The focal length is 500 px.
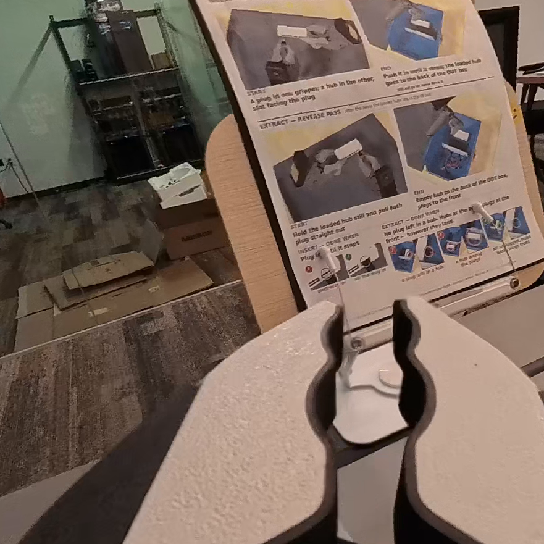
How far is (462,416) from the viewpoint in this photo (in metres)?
0.080

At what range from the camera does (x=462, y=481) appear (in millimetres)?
68

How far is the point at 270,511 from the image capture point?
68 mm

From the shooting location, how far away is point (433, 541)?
0.061 meters

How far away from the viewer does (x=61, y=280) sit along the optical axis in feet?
12.310

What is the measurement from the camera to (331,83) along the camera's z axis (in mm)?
486

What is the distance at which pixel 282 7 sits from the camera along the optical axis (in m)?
0.505
